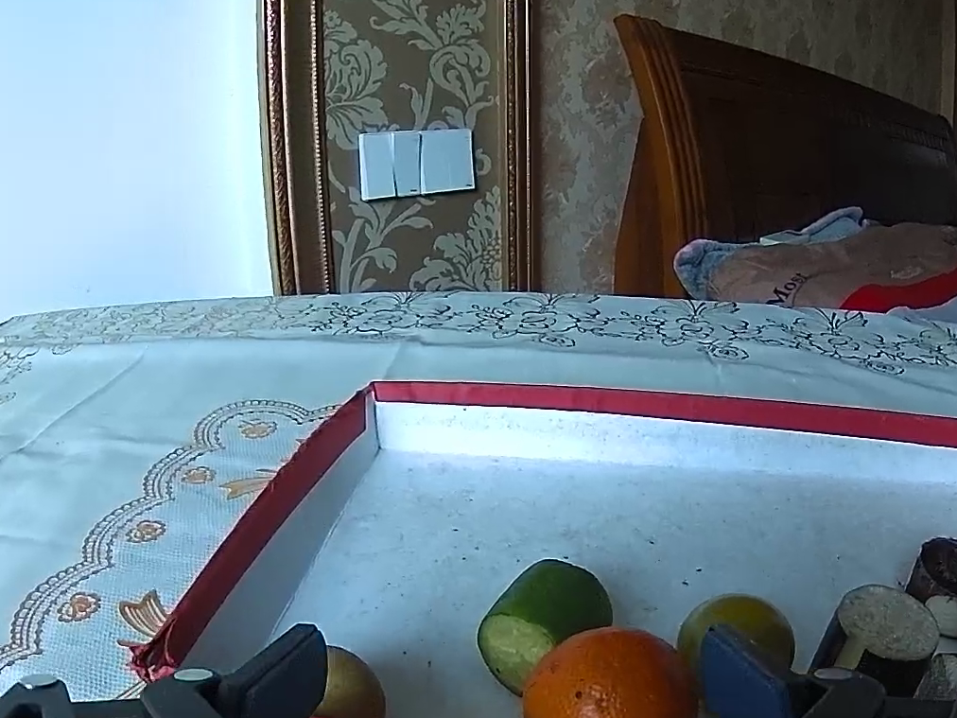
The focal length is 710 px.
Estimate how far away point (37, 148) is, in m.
0.636
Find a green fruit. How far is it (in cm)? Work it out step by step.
Position in the image: (550, 602)
Endpoints: (485, 660), (593, 577)
Span in pixels = sqrt((593 - 485)^2 + (660 - 577)^2) = 136 px
True span ≈ 4.0 cm
Depth = focal length * true span / span in pixels = 710 * 4.0 / 136 = 20.9 cm
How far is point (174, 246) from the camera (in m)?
0.780
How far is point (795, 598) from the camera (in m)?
0.240
